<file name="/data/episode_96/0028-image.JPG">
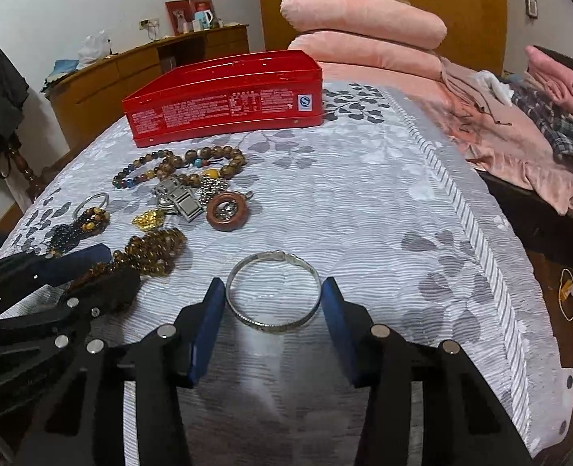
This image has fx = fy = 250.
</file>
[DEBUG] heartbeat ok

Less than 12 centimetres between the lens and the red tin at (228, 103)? no
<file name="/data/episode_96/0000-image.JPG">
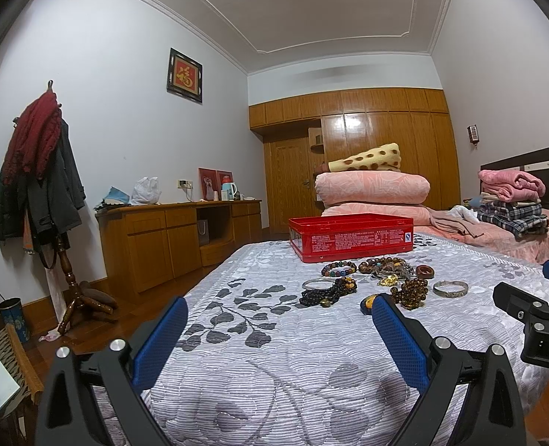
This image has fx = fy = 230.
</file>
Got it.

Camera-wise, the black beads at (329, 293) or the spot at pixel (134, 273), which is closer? the black beads at (329, 293)
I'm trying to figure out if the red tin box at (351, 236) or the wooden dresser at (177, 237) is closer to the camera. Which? the red tin box
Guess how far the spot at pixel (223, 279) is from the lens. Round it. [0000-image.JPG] around 34 centimetres
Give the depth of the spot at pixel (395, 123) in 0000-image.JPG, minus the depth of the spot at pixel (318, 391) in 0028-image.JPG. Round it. 296 centimetres
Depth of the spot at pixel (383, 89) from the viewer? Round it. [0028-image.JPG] around 38 centimetres
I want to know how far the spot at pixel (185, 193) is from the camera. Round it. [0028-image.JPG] around 17 centimetres
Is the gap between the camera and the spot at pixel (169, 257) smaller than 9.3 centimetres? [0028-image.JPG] no
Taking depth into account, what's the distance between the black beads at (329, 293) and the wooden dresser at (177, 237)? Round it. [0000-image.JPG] around 174 centimetres
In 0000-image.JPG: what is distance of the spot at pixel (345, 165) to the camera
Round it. around 122 centimetres
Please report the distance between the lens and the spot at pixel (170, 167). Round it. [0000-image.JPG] around 223 centimetres
